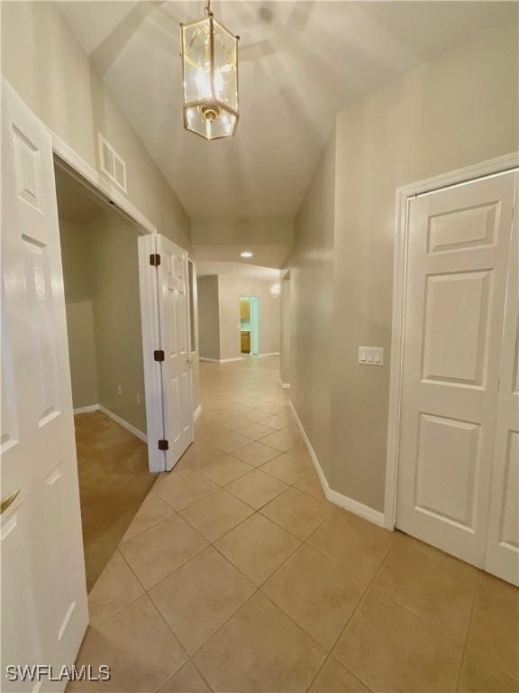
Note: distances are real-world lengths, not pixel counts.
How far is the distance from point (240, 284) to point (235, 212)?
5.02 meters

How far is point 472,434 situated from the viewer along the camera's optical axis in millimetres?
1484

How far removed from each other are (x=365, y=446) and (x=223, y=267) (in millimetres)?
5741

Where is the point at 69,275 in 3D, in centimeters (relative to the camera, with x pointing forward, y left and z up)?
(387, 270, 101)

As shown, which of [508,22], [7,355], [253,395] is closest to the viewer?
[7,355]

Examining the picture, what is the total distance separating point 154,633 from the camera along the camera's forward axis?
120 cm

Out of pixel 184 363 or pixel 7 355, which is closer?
pixel 7 355

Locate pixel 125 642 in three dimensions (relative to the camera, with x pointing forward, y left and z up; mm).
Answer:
(1164, 573, -1267)

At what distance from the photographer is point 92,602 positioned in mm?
1332

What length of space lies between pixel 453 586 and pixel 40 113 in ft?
9.30

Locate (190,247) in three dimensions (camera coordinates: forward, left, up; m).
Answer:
(3.66, 0.93, 1.33)

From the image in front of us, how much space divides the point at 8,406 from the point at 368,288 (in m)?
1.81

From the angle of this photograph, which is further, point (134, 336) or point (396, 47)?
point (134, 336)

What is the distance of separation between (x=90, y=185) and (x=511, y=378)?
2.34 meters

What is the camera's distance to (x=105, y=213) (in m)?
3.38

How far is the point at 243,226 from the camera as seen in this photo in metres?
3.68

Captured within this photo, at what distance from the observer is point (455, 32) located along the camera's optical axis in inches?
51.1

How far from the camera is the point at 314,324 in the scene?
8.37 feet

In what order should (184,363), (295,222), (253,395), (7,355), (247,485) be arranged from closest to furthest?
(7,355), (247,485), (184,363), (295,222), (253,395)

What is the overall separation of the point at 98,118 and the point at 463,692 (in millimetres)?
3012

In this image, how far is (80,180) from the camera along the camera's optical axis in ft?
4.38

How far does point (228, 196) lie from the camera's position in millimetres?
2998

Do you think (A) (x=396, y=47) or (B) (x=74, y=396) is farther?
(B) (x=74, y=396)
